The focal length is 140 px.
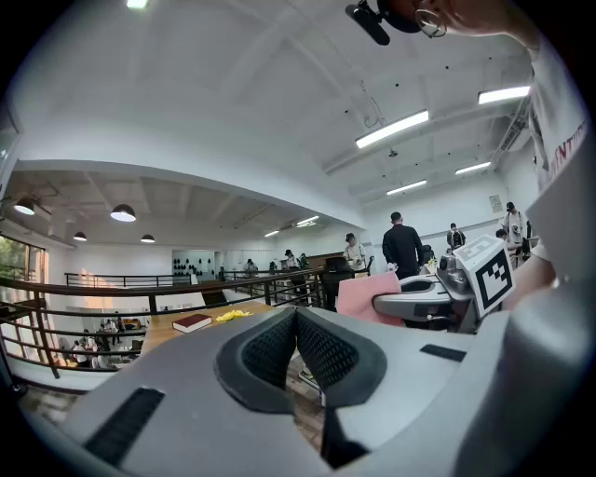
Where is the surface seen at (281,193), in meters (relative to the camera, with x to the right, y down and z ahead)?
(-0.208, -0.709, 2.131)

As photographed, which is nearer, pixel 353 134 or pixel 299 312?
pixel 299 312

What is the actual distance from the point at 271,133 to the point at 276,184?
1.16 meters

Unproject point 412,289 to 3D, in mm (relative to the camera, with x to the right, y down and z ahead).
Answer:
(192, 83, 184)

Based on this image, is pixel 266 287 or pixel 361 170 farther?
pixel 361 170

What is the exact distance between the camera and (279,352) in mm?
78

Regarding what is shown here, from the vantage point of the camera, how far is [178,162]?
1.12 metres

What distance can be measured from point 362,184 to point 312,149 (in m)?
2.22

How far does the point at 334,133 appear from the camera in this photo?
2.44m

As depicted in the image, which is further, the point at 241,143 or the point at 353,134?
the point at 353,134

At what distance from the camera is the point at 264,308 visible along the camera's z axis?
1136 millimetres

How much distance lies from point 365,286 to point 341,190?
13.729 ft

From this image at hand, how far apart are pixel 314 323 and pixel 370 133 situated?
8.051 feet

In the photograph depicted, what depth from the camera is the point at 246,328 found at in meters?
0.07

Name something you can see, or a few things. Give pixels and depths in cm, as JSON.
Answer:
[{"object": "cloth", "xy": [364, 291], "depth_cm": 19.9}]

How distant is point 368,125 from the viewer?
2111 millimetres

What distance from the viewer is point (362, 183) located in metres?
4.12

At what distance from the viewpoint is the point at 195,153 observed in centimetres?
126.6
